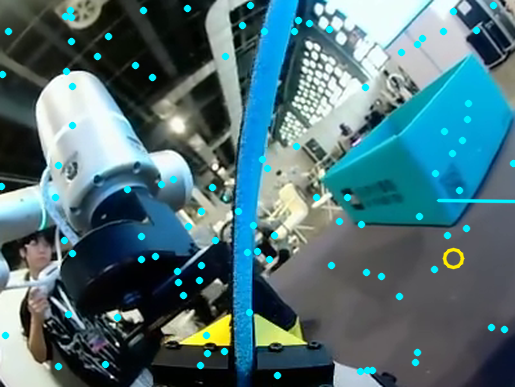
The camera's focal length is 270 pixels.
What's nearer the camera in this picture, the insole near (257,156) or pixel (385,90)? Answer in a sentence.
Checking the insole near (257,156) against pixel (385,90), the one with less depth is the insole near (257,156).
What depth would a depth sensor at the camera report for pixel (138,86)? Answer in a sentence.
The camera is separated from pixel (138,86) by 544.8 centimeters.
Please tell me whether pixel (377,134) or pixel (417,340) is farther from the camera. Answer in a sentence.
Between pixel (377,134) and pixel (417,340), the object deeper in the scene is pixel (377,134).
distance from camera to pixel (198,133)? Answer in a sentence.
Pixel (198,133) appears at a camera distance of 747.6 centimeters.
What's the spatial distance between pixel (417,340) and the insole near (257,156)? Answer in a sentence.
The direct distance between pixel (417,340) and the insole near (257,156) works out to 23.4 centimeters.
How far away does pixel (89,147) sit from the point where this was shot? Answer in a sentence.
The range from the camera to pixel (89,147) is 19.5 centimeters.
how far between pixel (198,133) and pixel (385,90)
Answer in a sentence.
Pixel (198,133) and pixel (385,90) are 510.6 centimeters apart.
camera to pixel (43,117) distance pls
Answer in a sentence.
The image puts pixel (43,117) at a depth of 21.6 centimeters.
